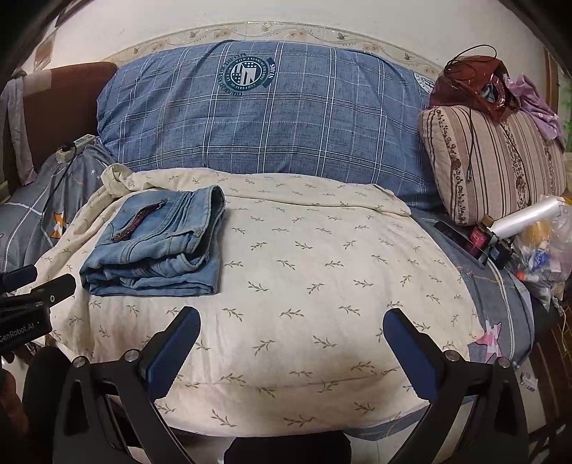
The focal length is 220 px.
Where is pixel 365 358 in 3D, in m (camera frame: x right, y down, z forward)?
(0.086, 0.130, 0.213)

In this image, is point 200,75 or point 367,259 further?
point 200,75

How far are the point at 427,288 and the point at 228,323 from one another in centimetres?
29.3

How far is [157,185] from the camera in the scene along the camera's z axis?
1.546ft

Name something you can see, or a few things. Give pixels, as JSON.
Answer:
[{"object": "striped cushion", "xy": [501, 161]}, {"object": "plastic roll", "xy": [526, 216]}]

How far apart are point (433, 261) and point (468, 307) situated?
11.3 cm

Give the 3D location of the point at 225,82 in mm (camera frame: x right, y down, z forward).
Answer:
(-178, -443, 468)

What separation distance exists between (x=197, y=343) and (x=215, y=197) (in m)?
0.231

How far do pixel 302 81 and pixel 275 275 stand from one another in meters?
0.521

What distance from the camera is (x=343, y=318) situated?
0.253 metres

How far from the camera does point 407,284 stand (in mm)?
294

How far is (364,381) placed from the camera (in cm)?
19.3

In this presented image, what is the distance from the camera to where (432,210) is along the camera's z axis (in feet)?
1.881

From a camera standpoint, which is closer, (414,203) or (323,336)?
(323,336)

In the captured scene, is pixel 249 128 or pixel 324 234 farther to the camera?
pixel 249 128

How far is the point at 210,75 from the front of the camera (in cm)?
45.7

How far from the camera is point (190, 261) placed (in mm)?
250

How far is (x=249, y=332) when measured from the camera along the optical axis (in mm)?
232
